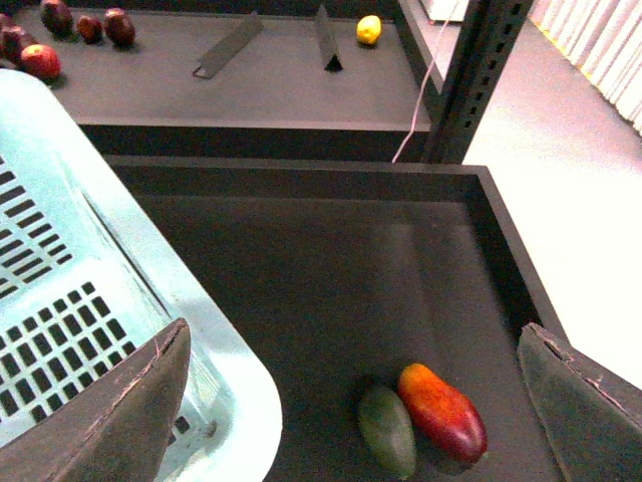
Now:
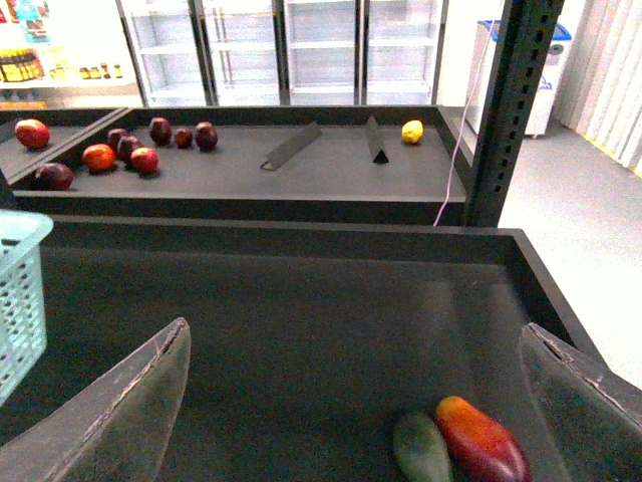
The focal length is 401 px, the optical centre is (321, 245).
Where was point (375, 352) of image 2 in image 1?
[336, 313]
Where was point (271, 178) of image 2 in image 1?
[207, 90]
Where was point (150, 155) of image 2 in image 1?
[48, 55]
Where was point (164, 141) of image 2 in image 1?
[63, 31]
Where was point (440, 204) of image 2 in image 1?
[404, 134]
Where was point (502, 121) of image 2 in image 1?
[481, 49]
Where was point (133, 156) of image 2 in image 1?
[25, 56]
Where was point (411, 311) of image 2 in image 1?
[372, 262]
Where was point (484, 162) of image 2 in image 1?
[455, 91]
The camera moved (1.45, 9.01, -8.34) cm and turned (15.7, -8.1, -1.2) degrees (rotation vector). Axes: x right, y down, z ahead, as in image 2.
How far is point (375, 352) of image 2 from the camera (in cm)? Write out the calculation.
Same point in image 1: (336, 313)
Lens distortion: small
Corrected for the turn = (336, 313) rotated by (-15.7, 8.1, 1.2) degrees = (395, 438)
Disparity in y = 438 - 352 = 86 px
Pixels from centre = 438 - 245 = 193 px
Depth = (focal length * move down - pixels from centre * move ahead) / disparity = (401 * 9.01 - 193 * (-8.34)) / 86 = (3613.01 - (-1609.62)) / 86 = 5222.63 / 86 = 60.7 cm
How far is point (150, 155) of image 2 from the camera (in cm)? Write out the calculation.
Same point in image 1: (48, 55)
Lens distortion: small
Corrected for the turn = (48, 55) rotated by (-15.7, 8.1, 1.2) degrees = (144, 182)
Disparity in y = 182 - 155 = 27 px
Pixels from centre = 182 - 245 = -63 px
Depth = (focal length * move down - pixels from centre * move ahead) / disparity = (401 * 9.01 - (-63) * (-8.34)) / 27 = (3613.01 - 525.42) / 27 = 3087.59 / 27 = 114.4 cm
